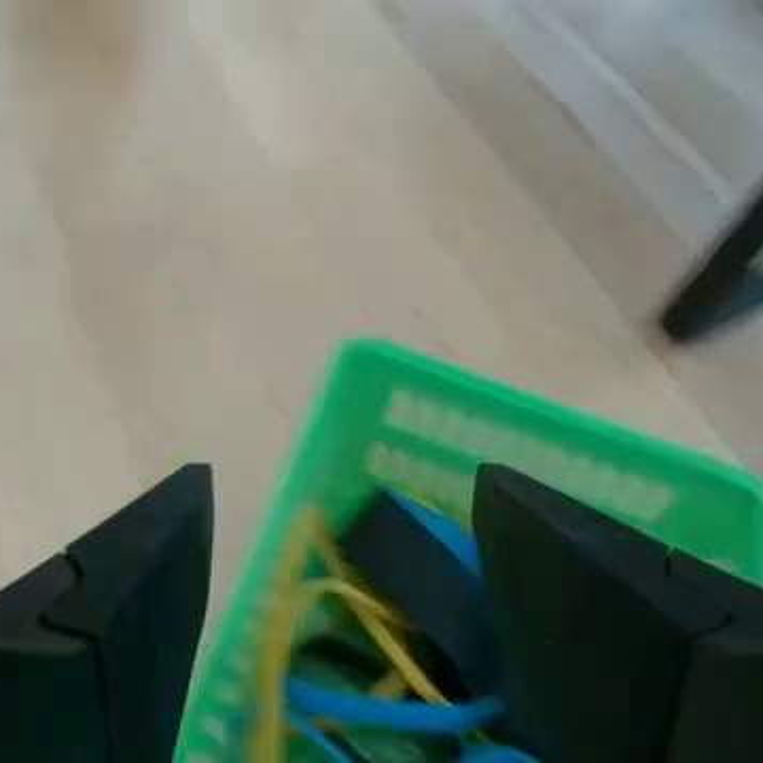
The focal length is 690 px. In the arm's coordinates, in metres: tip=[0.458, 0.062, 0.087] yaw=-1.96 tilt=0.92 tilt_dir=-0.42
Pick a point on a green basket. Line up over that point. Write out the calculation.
Green basket: at (626, 480)
Where the gripper would land: (320, 601)
Offset right in the image: about 0.079 m
Offset up in the image: about 0.029 m
Image right, in the arm's axes = (cos(yaw), sin(yaw)) = (cos(-1.96), sin(-1.96)) = (-0.379, -0.925)
Image up, in the arm's axes = (-sin(yaw), cos(yaw)) = (0.925, -0.379)
Move = offset right * image right + offset up * image up = 0.079 * (-0.379, -0.925) + 0.029 * (0.925, -0.379) = (-0.003, -0.084) m
Goal = tip + move = (0.458, 0.062) + (-0.003, -0.084) = (0.455, -0.022) m
Distance to move = sqrt((-0.003)^2 + (-0.084)^2) = 0.084 m
Lined up to begin with (within 0.02 m)? 0.084 >= 0.02, so no
